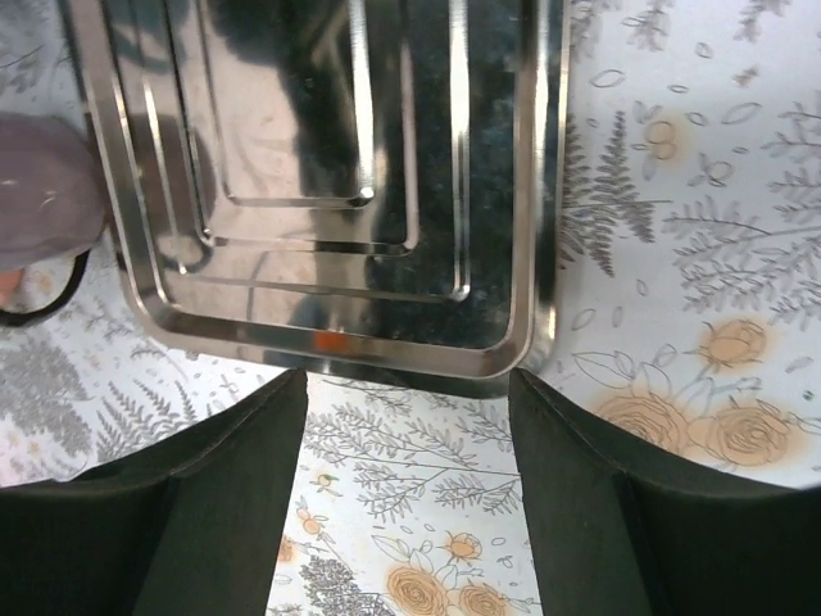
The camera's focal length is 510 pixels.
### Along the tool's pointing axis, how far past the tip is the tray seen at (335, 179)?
11.8 centimetres

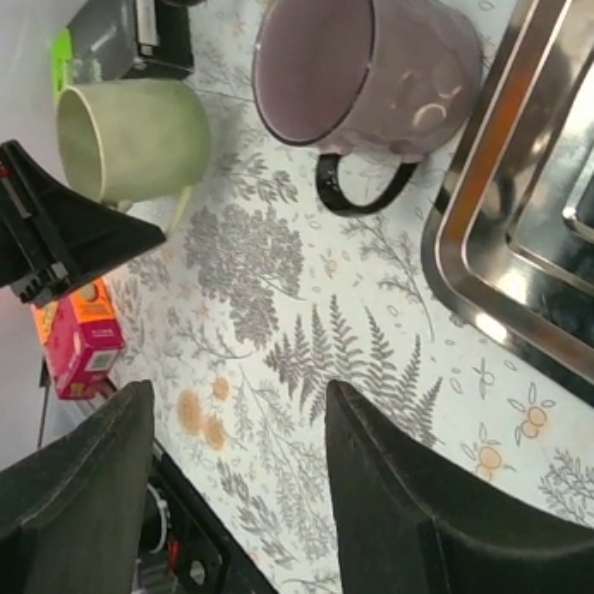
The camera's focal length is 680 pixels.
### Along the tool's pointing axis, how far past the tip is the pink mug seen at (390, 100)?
19.4 centimetres

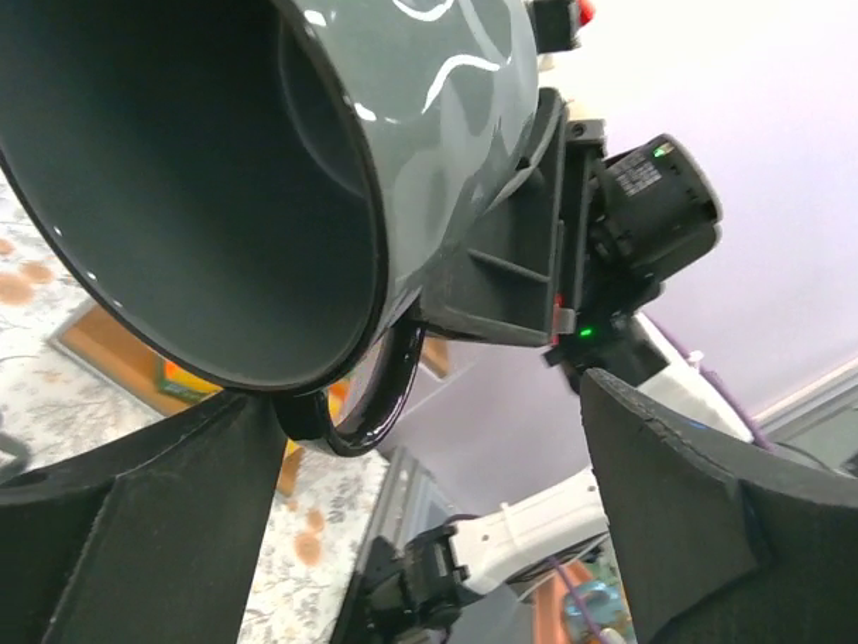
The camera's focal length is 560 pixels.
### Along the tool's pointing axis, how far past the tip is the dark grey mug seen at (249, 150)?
4.9 centimetres

